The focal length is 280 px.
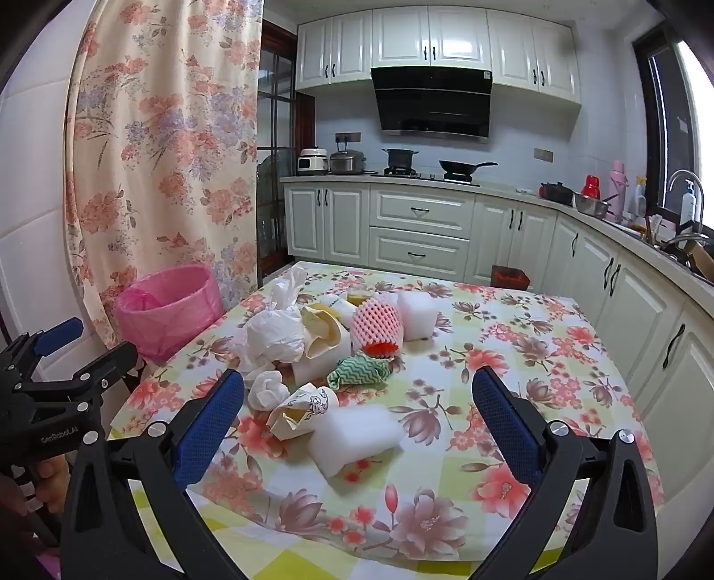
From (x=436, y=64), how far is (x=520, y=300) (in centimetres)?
187.6

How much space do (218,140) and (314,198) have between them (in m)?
1.406

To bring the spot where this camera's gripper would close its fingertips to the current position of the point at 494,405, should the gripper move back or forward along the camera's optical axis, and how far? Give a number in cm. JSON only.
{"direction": "back", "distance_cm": 4.0}

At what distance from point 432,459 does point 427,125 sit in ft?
7.448

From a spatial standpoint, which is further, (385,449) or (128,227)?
(128,227)

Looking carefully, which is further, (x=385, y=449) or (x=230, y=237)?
(x=230, y=237)

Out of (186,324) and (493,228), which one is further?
(493,228)

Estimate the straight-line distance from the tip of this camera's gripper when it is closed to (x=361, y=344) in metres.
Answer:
0.260

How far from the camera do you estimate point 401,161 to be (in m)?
1.896

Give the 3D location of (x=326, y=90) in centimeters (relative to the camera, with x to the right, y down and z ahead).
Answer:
(-28.1, -180.5, 192.8)

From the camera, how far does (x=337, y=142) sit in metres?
2.306

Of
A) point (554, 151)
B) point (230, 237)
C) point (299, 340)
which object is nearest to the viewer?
point (299, 340)

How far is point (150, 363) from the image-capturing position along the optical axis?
40.3 cm

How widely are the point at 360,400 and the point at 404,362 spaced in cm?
10.0

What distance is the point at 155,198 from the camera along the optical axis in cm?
54.3

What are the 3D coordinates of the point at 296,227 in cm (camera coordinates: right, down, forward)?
(-51.5, -56.6, 221.3)

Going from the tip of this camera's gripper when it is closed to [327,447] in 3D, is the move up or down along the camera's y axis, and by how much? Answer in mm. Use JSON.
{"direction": "down", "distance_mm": 117}

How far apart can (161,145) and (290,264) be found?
1.934 meters

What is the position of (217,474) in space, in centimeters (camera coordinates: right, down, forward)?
(-15.7, 20.0, 22.8)

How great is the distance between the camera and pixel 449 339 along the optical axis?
0.457m

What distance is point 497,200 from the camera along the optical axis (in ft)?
5.082

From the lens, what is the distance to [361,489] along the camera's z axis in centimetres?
23.0

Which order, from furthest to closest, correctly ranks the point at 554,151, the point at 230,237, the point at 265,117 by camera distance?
the point at 265,117 > the point at 554,151 > the point at 230,237

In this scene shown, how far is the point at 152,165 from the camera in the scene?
0.502 m

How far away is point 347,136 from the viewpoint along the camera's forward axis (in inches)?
88.49

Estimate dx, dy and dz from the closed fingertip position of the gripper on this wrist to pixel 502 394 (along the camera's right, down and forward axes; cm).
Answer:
(5.2, 0.0, -4.2)

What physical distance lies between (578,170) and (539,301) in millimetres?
1714
